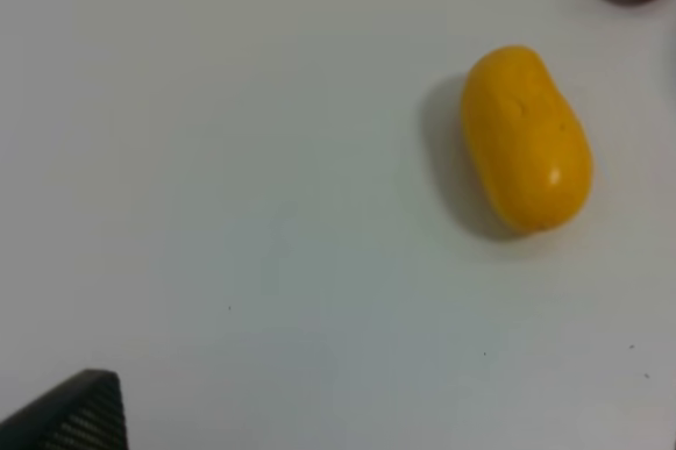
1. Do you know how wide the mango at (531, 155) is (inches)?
2.3
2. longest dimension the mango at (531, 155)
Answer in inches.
4.0
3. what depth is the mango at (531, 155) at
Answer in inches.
14.1
